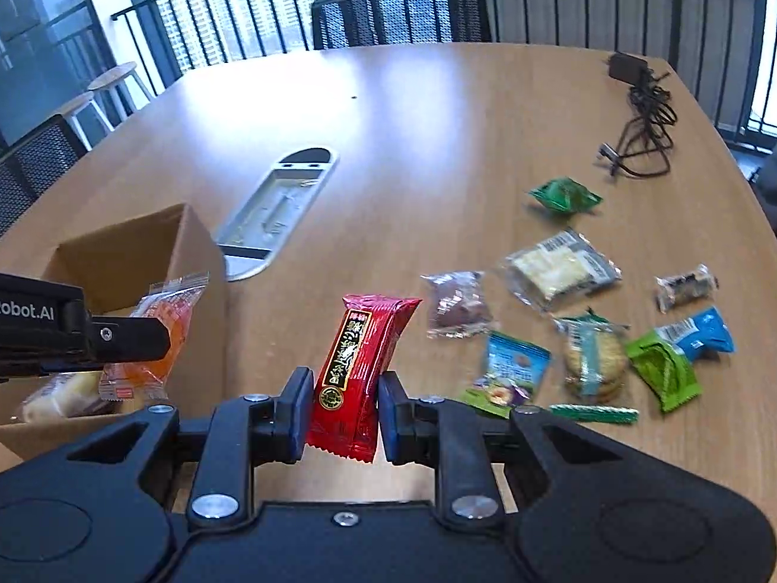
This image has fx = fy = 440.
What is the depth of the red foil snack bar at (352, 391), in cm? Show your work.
Real size ≈ 5.2 cm
Edges: (334, 454), (381, 296)
Apparent size = √((381 - 334)² + (454 - 296)²) = 165 px
Depth = focal length · real size / apparent size = 440 · 5.2 / 165 = 13.9 cm
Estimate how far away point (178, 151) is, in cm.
69.0
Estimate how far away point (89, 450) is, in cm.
6.9
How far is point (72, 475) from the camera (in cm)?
5.6
